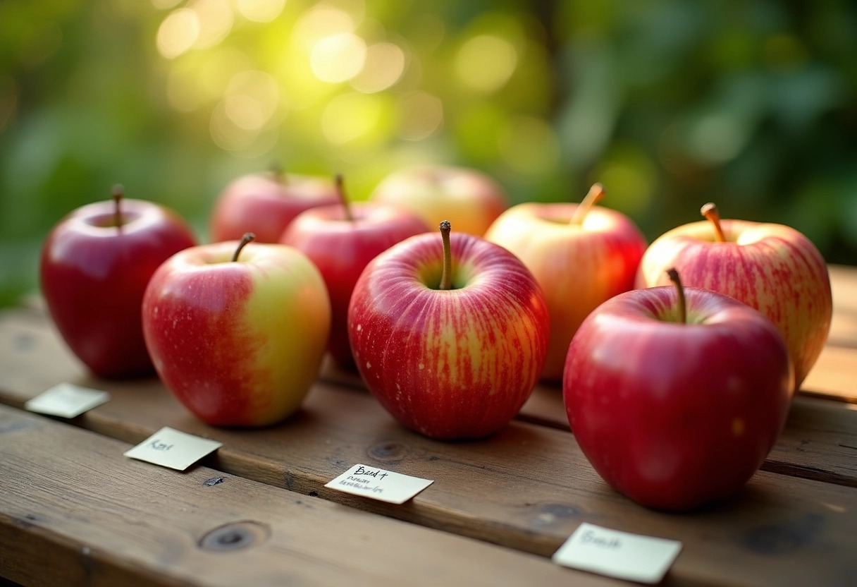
In the actual world, the apple at (676,393) is how far from the pink blushed apple at (571,261)? Use mm. Leave out the unit.
129
What depth does the camera see the apple at (676,393) at? Use mm. Leave out the unit.
378
How much is the distance from the handwritten label at (379,484) to the spot at pixel (855,501)? Use mm. Leave out the unit.
167
Say which is more distant from the camera: the spot at pixel (676,374) or the pink blushed apple at (571,261).
pink blushed apple at (571,261)
Tell me the distance from the camera to the striped red and yellow apple at (449,334). Use mm. Leave out the unit.
435
